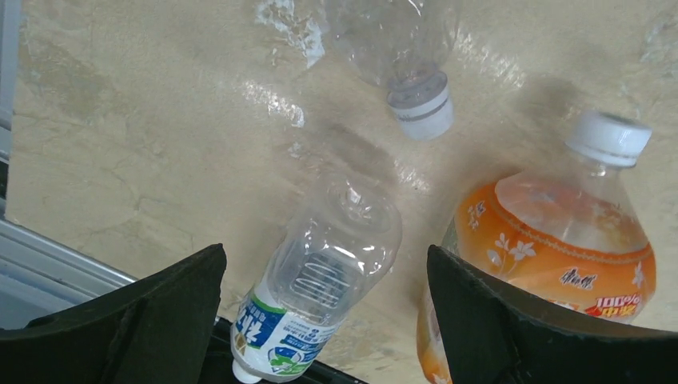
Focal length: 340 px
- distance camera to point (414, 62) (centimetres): 19.2
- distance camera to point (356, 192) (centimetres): 23.8
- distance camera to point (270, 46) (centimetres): 19.4
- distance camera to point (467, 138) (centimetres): 21.1
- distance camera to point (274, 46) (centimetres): 19.4
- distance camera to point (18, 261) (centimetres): 29.9
